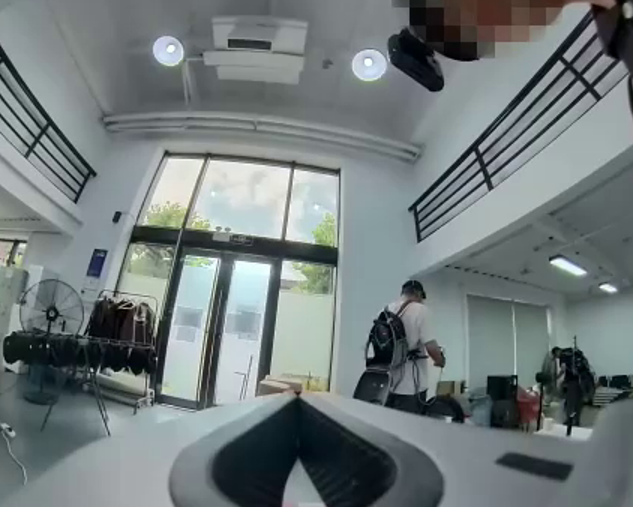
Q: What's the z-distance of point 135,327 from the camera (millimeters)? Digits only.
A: 2250
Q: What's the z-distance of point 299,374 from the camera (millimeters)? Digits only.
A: 2936
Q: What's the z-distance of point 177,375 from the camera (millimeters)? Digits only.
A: 2575
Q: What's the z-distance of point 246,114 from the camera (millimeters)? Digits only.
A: 3592
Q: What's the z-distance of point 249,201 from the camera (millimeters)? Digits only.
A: 3809
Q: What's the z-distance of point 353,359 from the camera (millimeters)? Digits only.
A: 2971
